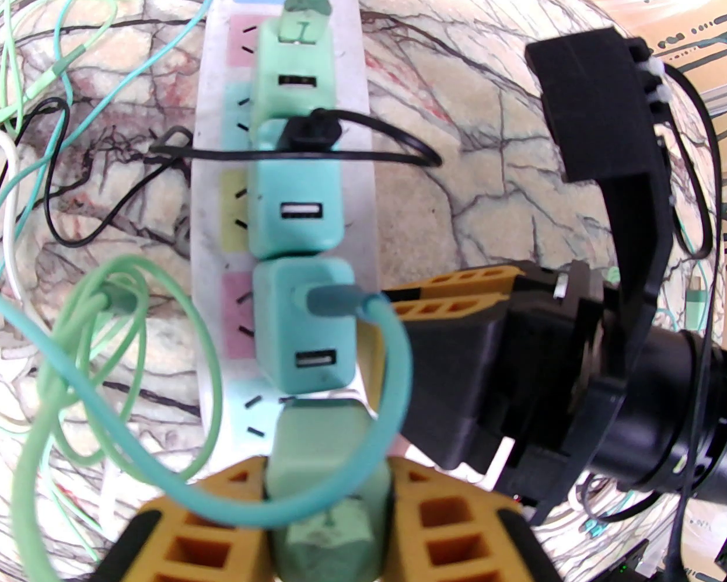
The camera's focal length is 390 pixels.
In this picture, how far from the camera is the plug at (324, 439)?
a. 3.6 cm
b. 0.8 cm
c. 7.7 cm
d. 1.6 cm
c. 7.7 cm
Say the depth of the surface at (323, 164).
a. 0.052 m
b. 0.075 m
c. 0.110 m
c. 0.110 m
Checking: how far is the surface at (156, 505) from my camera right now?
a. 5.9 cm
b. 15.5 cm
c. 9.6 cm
a. 5.9 cm
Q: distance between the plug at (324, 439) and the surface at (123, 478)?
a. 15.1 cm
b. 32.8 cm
a. 15.1 cm
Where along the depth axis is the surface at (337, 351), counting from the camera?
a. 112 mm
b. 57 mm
a. 112 mm
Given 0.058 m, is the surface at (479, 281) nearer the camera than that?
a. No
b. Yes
a. No
